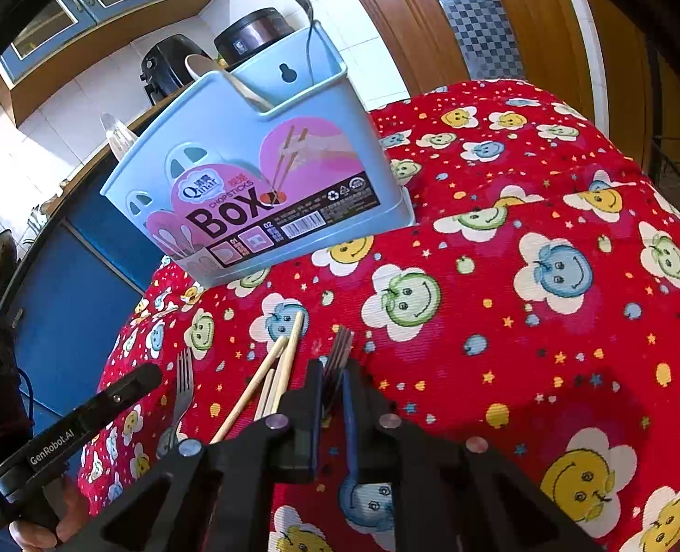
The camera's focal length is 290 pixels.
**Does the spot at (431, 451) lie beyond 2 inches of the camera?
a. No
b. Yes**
b

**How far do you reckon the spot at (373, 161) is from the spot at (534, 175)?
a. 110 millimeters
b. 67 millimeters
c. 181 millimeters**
a

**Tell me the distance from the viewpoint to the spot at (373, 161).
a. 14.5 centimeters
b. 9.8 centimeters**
a

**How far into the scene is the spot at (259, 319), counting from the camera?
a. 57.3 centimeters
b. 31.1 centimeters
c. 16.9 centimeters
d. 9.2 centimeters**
c

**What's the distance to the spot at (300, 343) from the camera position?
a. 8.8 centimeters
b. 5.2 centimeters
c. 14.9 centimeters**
c

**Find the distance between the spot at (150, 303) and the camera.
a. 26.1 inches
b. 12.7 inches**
b

